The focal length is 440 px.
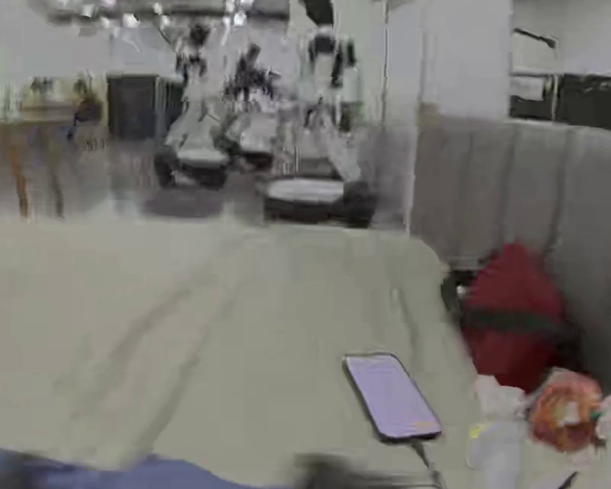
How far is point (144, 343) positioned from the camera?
56.4 cm

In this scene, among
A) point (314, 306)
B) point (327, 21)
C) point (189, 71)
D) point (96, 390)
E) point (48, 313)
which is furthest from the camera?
point (189, 71)

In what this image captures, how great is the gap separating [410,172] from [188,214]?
72.93 inches

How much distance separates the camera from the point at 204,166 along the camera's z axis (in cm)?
387.1

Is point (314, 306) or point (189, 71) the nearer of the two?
point (314, 306)

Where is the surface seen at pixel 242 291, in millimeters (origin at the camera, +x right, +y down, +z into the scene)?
(-112, 83, 774)

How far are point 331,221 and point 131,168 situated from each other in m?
3.44

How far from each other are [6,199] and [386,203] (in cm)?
353.8

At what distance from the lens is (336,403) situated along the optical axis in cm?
50.2

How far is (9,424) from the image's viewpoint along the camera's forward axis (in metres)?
0.36

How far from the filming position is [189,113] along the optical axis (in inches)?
150.55

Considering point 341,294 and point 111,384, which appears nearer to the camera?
point 111,384

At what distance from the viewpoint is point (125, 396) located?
17.69 inches

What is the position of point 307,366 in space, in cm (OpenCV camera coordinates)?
(0.7, 16.0, 56.9)

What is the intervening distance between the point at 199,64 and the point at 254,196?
1.30 m

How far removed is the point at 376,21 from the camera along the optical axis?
4.22 meters

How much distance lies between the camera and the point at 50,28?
22.580 ft

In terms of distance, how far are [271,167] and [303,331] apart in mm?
4634

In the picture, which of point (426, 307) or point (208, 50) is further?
point (208, 50)

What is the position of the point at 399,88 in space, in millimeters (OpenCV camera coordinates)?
(891, -1365, 3775)

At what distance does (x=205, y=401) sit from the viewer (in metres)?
0.47

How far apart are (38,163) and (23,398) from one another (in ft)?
19.84

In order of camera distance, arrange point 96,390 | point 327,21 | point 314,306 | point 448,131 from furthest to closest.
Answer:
point 327,21 → point 448,131 → point 314,306 → point 96,390
